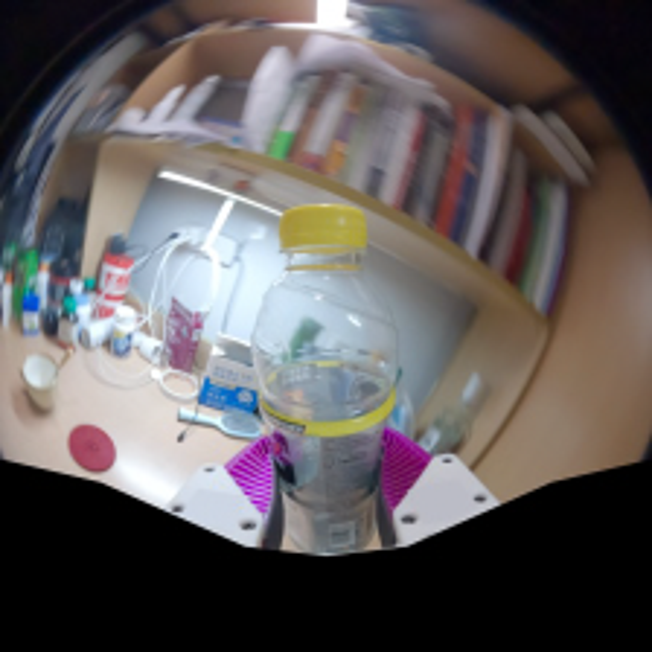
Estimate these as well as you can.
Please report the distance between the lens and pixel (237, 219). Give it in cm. 65.8 cm
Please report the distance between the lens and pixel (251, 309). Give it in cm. 71.4 cm
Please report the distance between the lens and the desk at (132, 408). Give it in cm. 34.7 cm
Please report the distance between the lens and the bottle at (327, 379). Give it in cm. 8.3 cm
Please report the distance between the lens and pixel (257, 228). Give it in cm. 66.5 cm
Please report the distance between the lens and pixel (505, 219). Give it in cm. 32.0 cm
